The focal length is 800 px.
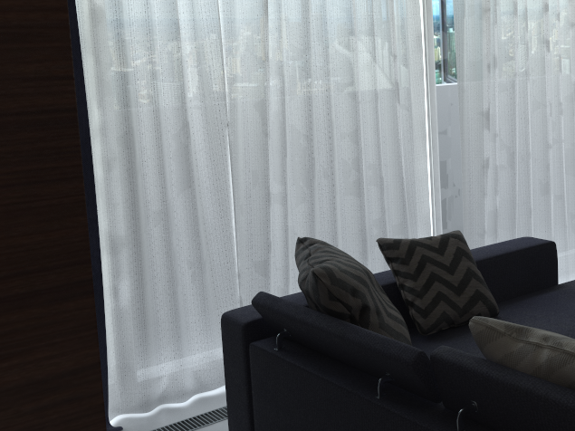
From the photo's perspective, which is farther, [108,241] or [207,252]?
[207,252]

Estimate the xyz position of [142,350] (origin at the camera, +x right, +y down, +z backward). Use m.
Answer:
(-0.57, 0.53, -3.26)

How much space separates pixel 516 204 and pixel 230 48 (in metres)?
1.85

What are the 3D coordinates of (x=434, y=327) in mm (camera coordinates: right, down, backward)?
(539, 409, -2941)

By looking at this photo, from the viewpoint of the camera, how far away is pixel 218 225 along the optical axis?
3.39 metres

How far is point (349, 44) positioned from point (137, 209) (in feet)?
4.04

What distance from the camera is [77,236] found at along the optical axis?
132 cm

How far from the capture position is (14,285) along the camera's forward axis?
1.28 m

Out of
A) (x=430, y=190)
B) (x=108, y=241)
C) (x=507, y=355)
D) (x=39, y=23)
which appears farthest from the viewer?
(x=430, y=190)

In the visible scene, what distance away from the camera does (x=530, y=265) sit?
3.50 m

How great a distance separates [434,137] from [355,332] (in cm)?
204

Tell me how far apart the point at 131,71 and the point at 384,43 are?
4.10 ft

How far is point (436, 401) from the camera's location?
6.89 feet

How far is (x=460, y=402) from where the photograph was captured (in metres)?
2.01

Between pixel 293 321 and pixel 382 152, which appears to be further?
pixel 382 152

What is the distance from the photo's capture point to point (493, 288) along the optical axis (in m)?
3.38

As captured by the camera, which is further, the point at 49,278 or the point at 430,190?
the point at 430,190

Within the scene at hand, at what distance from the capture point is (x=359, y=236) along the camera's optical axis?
3.76m

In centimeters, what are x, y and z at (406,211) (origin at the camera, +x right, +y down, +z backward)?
(58, -2, -388)

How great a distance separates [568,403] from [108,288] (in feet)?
6.53

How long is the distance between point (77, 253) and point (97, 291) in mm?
1825

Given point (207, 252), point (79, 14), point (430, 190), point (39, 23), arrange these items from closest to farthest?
point (39, 23) < point (79, 14) < point (207, 252) < point (430, 190)

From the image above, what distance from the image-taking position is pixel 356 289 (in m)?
2.44
